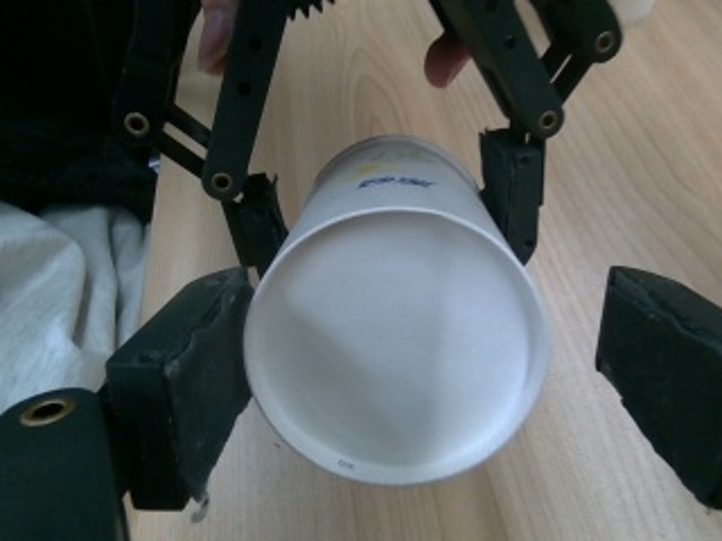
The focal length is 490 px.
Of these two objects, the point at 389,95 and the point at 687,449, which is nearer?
the point at 687,449

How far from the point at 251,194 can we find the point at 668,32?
26.9 centimetres

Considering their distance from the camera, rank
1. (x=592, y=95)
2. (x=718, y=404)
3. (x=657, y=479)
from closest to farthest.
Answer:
1. (x=718, y=404)
2. (x=657, y=479)
3. (x=592, y=95)

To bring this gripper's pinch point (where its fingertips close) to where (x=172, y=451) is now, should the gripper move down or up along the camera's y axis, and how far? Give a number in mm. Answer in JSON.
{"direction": "down", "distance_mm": 18}

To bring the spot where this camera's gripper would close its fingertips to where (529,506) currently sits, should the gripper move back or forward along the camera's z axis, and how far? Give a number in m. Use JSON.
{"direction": "forward", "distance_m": 0.047}

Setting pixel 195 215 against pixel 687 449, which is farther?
pixel 195 215

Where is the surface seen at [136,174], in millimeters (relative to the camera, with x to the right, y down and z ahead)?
(-139, -60, 312)

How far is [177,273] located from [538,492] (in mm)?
184

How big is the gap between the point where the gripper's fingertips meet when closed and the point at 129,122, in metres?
0.079

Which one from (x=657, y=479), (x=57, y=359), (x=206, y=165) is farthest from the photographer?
(x=57, y=359)

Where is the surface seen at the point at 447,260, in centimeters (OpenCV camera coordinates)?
(1.5, -0.2, 8.5)

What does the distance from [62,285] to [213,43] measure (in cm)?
15.0

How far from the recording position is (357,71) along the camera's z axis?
0.299 m

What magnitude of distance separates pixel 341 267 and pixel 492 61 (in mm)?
68

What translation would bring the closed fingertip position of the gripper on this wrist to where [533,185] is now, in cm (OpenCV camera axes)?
(3.3, -3.0, 2.2)

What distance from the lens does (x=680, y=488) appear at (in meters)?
0.152

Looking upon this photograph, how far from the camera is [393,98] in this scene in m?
0.280

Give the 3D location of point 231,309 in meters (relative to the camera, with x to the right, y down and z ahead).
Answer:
(-0.021, 0.006, 0.082)

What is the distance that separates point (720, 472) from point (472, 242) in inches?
1.92

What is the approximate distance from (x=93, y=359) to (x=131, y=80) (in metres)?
0.131

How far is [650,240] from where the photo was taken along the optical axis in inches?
7.87

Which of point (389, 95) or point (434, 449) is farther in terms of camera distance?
point (389, 95)

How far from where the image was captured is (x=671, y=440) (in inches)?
2.95

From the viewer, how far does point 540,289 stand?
19.9cm

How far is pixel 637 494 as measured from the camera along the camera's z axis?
15.3 centimetres

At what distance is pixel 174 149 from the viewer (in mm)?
119

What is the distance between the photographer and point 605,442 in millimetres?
163
